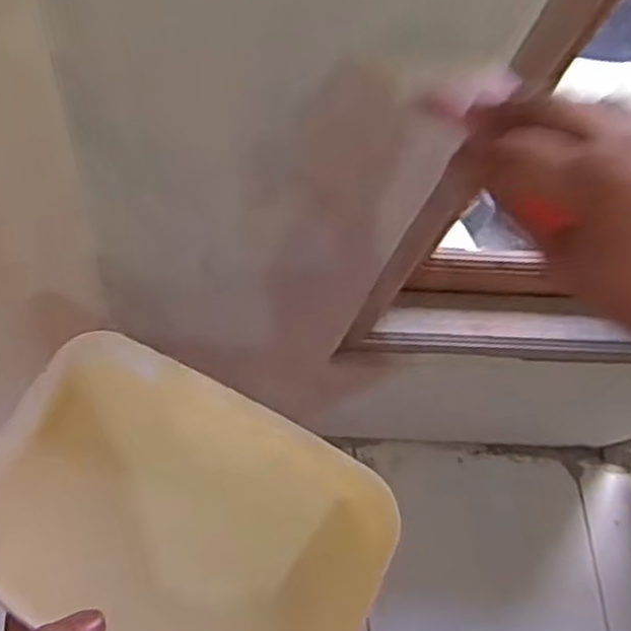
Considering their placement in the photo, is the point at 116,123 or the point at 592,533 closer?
the point at 116,123

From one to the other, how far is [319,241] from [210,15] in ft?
0.913

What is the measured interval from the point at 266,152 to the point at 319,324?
30.8 centimetres

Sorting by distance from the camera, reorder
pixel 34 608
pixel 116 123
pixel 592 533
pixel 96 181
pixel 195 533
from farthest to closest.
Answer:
1. pixel 592 533
2. pixel 96 181
3. pixel 116 123
4. pixel 195 533
5. pixel 34 608

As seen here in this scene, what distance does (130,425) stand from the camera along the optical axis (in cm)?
38.2

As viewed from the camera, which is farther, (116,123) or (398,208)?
(398,208)

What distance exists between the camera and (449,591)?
1269 millimetres

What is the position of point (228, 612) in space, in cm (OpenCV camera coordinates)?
(-4.7, 15.4, 37.2)

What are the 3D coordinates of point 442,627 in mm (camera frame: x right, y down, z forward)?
(195, 507, 1243)

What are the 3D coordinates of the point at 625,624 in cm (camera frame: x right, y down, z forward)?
(47.3, 48.9, 127.1)

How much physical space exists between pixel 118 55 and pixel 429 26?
179 mm

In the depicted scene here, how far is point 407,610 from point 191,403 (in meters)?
0.984

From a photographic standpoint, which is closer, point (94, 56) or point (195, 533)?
point (195, 533)

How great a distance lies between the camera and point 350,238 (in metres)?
0.642

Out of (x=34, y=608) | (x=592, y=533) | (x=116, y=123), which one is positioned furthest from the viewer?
(x=592, y=533)

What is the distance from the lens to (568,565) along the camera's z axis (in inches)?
51.32

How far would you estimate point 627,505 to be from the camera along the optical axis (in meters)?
1.324

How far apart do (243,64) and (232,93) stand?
3.5cm

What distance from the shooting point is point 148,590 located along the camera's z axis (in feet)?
1.212

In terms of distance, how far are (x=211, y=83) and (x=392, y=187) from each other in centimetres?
17.5

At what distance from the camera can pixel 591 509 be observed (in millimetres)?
1337

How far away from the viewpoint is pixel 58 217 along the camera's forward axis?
0.514 metres

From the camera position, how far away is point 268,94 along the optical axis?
0.469 m
